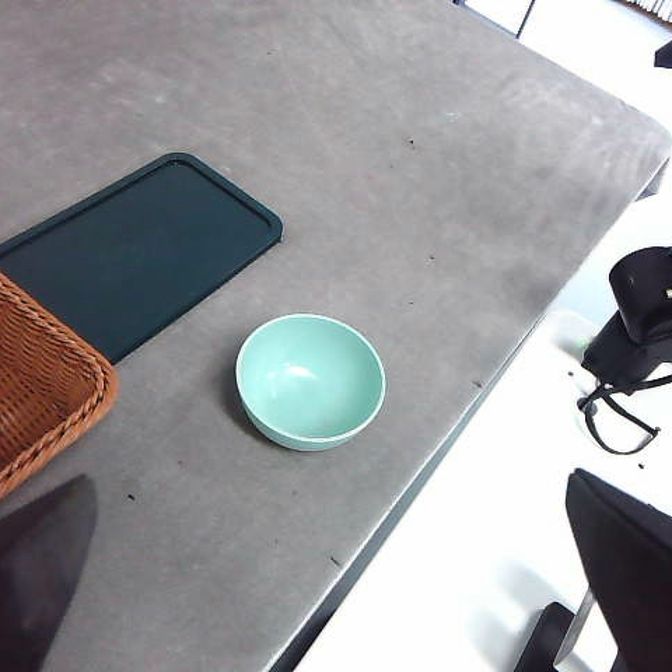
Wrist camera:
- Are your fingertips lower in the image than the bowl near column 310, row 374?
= yes
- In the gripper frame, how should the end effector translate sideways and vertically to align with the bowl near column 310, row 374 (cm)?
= 2.2 left and 15.7 down
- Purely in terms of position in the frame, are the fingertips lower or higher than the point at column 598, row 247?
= lower
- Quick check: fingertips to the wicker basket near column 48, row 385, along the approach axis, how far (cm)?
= 34.3
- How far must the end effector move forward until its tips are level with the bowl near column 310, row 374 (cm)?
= 40.9
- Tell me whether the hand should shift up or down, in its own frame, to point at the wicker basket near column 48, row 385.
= down
